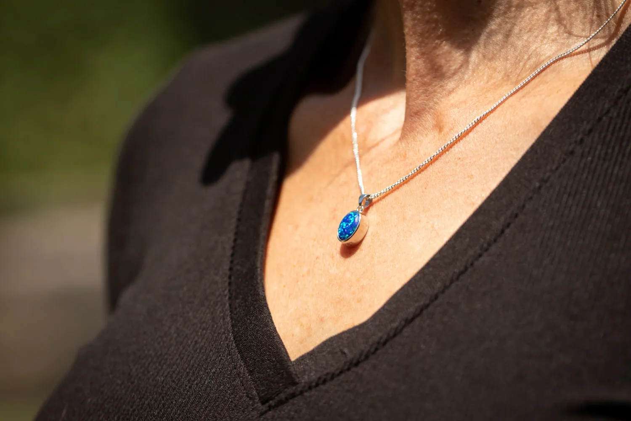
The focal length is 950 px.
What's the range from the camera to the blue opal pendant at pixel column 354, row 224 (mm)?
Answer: The blue opal pendant at pixel column 354, row 224 sits about 355 millimetres away.
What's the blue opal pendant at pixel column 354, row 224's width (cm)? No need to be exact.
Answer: I'd estimate 1 centimetre.
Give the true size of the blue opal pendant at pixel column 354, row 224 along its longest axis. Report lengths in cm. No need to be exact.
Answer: I'd guess 2 centimetres.
